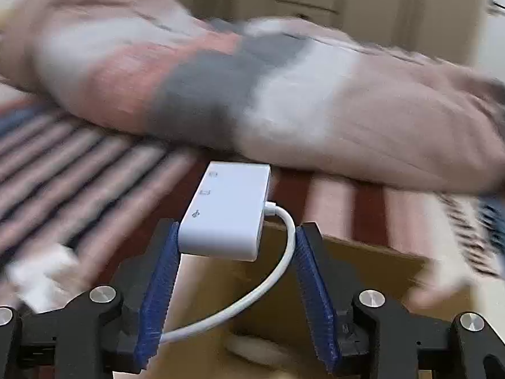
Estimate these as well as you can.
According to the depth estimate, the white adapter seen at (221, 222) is 11.4 cm from the camera.
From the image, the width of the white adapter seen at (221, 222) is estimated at 2.6 cm.
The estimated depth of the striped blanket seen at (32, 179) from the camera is 52.5 cm.
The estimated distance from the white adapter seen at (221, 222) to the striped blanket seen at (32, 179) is 53.2 cm.
